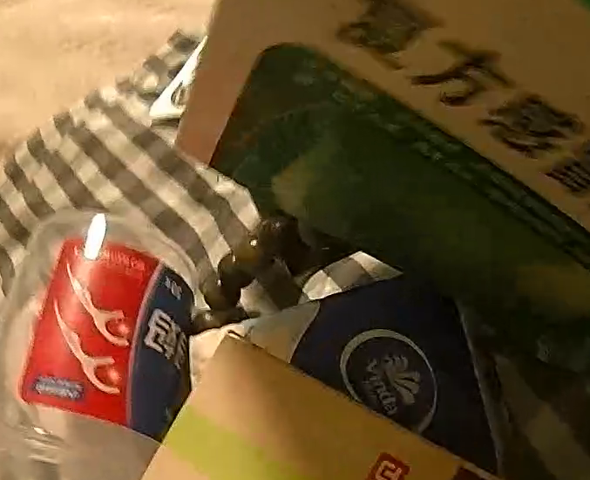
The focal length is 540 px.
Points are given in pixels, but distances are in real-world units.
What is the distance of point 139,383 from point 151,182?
0.298 ft

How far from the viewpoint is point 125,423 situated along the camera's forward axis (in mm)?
111

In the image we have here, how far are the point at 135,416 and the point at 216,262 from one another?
0.187 feet

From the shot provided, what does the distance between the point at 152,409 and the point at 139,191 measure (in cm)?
9.5

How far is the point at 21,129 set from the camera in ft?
0.856

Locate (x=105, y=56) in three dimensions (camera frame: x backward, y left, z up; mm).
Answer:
(-266, 100, 102)

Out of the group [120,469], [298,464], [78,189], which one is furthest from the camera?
[78,189]

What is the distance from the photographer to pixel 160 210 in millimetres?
183

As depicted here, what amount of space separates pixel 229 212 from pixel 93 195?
6.6 centimetres

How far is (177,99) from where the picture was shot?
0.660 feet

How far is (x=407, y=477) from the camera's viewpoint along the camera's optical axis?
82 millimetres

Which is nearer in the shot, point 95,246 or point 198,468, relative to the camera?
point 198,468

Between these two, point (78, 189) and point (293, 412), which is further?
point (78, 189)

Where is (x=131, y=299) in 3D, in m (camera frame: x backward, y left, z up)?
(-0.123, 0.039, -0.013)

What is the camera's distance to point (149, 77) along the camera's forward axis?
0.219 metres

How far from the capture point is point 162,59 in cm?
22.6

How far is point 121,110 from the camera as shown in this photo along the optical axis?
0.684 ft

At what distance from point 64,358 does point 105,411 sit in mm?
15

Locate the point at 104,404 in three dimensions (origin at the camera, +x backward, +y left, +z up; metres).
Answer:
(-0.110, 0.043, -0.035)

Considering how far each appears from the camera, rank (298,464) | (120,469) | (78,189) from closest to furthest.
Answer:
(298,464)
(120,469)
(78,189)

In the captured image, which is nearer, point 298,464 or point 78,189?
point 298,464

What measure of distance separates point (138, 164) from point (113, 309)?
0.286 ft

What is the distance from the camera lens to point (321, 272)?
0.137 m
